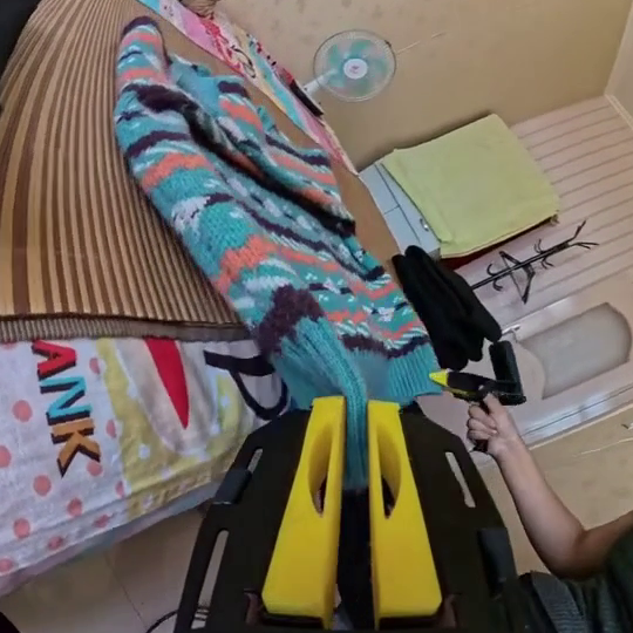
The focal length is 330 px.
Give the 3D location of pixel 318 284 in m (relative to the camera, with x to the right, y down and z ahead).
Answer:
(0.002, -0.051, 0.530)

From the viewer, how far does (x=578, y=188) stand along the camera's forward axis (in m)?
2.667

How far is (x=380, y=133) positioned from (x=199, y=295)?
9.423 feet

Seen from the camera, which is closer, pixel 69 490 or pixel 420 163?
pixel 69 490

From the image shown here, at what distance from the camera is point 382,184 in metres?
2.967

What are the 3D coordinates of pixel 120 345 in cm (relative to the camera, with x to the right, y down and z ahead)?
(-17.2, 1.6, 26.7)

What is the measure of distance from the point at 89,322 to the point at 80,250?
0.076 m

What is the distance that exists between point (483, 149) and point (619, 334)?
224.9 cm

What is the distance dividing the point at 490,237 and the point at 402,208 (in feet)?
2.659

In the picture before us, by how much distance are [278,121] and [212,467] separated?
1.115 m

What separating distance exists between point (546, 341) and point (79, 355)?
354.3 centimetres

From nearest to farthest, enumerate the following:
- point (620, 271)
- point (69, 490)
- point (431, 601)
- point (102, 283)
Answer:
point (431, 601), point (69, 490), point (102, 283), point (620, 271)

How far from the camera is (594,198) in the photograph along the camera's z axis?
8.524 feet

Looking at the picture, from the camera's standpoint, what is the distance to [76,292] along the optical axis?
24.8 cm

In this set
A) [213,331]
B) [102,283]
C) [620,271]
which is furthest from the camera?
[620,271]

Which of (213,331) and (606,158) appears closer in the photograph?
(213,331)

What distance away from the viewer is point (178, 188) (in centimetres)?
33.1

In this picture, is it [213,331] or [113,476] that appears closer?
[113,476]

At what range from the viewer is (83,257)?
0.270 metres

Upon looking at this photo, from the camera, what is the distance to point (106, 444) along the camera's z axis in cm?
22.2

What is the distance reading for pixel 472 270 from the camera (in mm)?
3078

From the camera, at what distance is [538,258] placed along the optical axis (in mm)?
2772

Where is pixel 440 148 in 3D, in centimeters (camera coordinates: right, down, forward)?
(106.3, -162.0, 283.3)
